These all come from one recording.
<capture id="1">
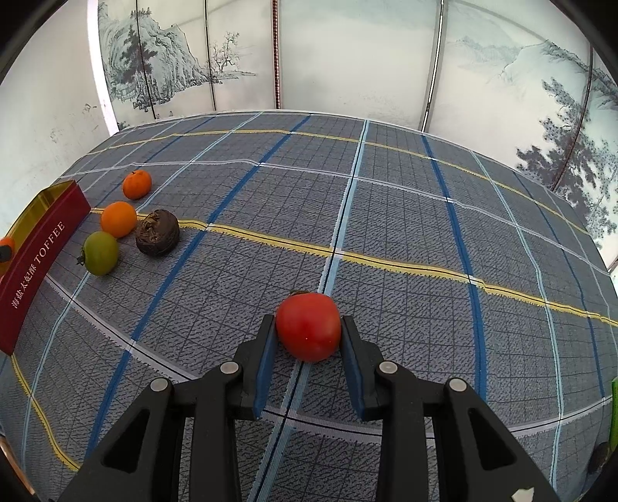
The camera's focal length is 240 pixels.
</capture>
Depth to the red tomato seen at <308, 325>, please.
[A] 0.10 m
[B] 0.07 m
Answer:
A
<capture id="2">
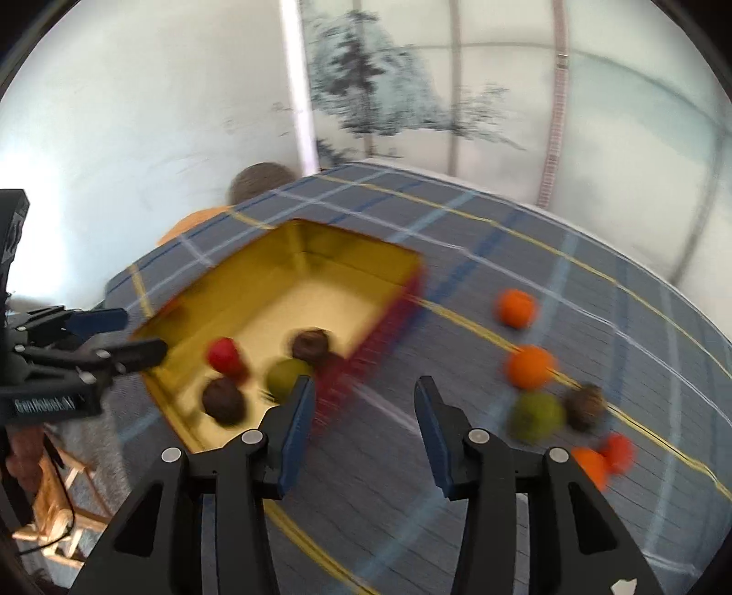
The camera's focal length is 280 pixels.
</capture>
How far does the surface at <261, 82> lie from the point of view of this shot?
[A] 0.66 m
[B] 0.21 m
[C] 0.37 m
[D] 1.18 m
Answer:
D
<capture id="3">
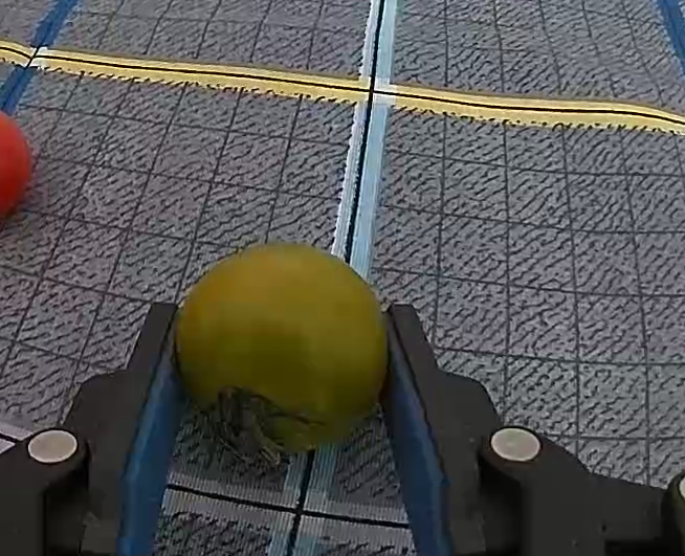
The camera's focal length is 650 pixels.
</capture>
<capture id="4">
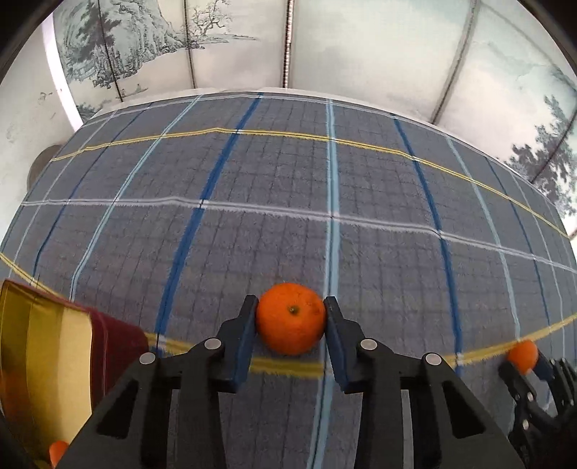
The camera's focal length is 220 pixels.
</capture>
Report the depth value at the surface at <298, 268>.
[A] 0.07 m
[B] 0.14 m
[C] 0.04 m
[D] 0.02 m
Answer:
B
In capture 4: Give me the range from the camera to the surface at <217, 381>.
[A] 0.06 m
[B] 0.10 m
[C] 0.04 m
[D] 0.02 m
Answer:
A
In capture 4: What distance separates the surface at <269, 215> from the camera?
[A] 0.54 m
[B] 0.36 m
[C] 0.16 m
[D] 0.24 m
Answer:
C
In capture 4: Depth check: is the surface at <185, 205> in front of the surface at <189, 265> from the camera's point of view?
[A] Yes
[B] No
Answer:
B
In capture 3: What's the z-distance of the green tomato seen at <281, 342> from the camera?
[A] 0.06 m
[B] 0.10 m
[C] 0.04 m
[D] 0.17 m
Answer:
B
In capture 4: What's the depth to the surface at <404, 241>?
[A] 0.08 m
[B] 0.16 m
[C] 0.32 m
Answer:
B
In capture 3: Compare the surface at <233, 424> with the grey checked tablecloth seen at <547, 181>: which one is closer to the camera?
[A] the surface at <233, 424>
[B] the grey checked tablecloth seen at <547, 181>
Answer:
A
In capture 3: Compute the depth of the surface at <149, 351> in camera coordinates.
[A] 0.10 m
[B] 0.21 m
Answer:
A
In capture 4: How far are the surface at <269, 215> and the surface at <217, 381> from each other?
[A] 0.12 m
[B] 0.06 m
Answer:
A
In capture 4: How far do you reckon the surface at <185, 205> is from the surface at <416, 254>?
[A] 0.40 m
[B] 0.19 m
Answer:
B
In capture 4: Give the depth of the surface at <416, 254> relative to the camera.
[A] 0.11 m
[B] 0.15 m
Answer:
B
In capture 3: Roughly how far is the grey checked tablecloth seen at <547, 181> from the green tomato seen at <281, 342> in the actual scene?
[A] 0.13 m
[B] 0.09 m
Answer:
B
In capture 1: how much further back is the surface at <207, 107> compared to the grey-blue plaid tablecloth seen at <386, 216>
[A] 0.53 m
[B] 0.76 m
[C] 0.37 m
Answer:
B
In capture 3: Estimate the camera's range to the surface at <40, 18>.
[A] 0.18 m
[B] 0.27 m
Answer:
A
